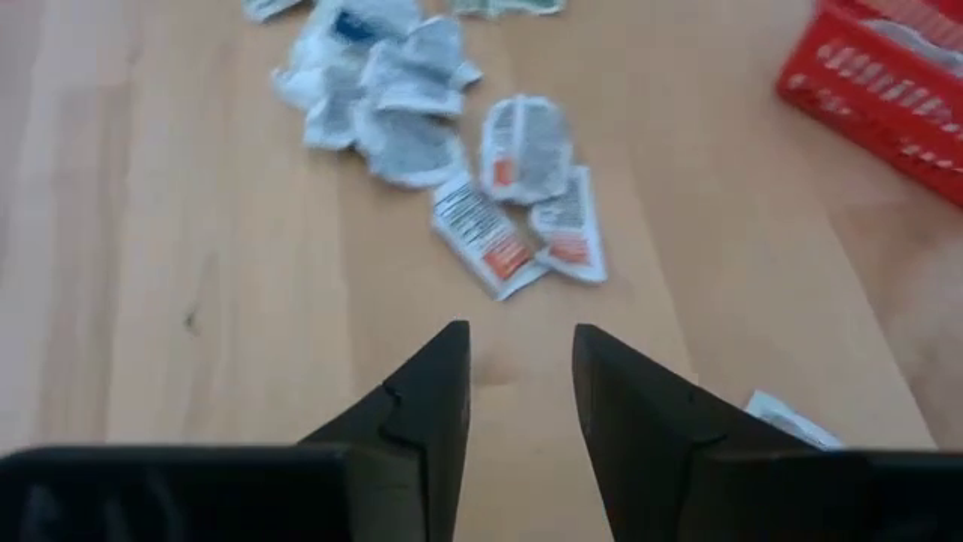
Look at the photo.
The red basket @ (853, 80) should sit in the middle of the final image. Trimming is not allowed, only adding canvas: which side, right or left?
Answer: right
If a scanner read this picture from top to bottom, which of the white printed packet @ (473, 225) or the adhesive-bandage packet @ (527, 142) would get scanned last?
Answer: the white printed packet
For a loop over y counting up from 0 in top-left-origin pixel coordinates, which is reached first, the white printed packet @ (473, 225) or the adhesive-bandage packet @ (527, 142)?
Answer: the adhesive-bandage packet
